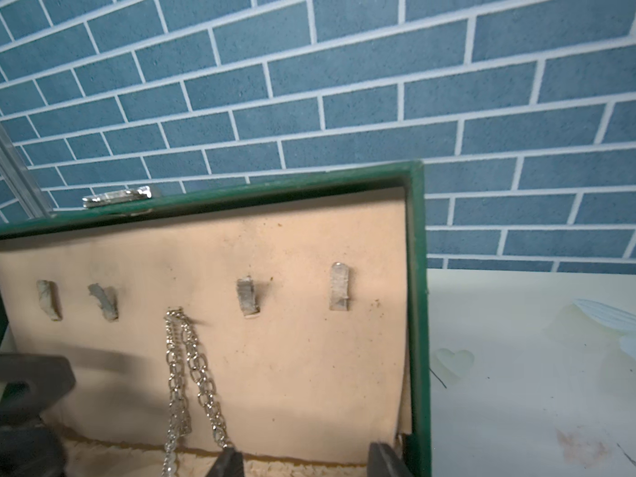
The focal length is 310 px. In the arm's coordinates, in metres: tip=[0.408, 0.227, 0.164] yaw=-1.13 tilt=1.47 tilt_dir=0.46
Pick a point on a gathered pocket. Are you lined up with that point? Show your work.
Gathered pocket: at (306, 474)
Going straight down, the gripper lands: below the picture
Gap right in the picture ≈ -0.006 m
Gap up in the picture ≈ 0.025 m
Picture right, in the arm's axes = (cos(yaw), sin(yaw)) = (cos(-1.13), sin(-1.13)) = (0.427, -0.904)
Picture up, in the arm's axes = (-sin(yaw), cos(yaw)) = (0.904, 0.427)
Move = gap right × picture right + gap up × picture up = -0.006 × (0.427, -0.904) + 0.025 × (0.904, 0.427) = (0.020, 0.016) m
Target = tip + move = (0.408, 0.227) + (0.020, 0.016) = (0.428, 0.243) m
Length of the move = √(0.020² + 0.016²) = 0.026 m
Lined up (within 0.02 m)? 0.026 ≥ 0.02, so no
